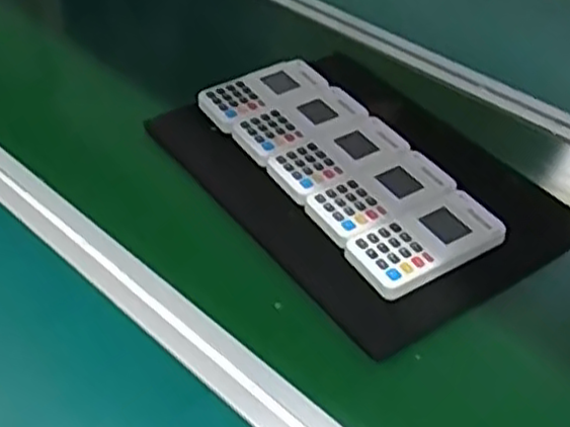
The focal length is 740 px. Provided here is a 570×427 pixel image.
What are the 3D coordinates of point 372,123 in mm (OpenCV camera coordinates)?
(80, -83, 686)

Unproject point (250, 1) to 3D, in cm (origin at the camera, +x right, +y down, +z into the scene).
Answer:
(-8.5, -52.4, 184.1)

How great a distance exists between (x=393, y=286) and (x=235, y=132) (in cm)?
22.9

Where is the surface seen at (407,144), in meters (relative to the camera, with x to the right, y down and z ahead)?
(0.110, -0.062, 0.667)

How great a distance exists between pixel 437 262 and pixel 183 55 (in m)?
1.405

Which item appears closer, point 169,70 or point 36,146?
point 36,146

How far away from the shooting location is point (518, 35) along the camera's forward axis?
7.279ft

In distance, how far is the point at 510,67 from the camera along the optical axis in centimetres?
223.9

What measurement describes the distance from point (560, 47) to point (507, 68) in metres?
0.191

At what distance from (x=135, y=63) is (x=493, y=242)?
4.435 ft

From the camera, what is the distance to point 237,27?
6.168 ft

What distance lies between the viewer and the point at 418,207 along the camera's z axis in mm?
605

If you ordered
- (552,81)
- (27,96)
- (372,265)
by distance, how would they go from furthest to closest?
1. (552,81)
2. (27,96)
3. (372,265)

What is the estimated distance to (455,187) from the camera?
62.1cm

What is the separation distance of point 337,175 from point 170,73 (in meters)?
1.319

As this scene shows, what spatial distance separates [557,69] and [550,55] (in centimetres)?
5.5

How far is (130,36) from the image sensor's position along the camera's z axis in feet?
5.548

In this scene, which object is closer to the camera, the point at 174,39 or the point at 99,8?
the point at 99,8

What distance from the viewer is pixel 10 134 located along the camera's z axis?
1.164 meters

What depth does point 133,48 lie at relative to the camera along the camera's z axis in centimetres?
172.8

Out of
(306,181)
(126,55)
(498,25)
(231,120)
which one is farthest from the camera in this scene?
(498,25)

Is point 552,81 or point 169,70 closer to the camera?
point 169,70

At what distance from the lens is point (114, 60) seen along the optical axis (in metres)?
1.731
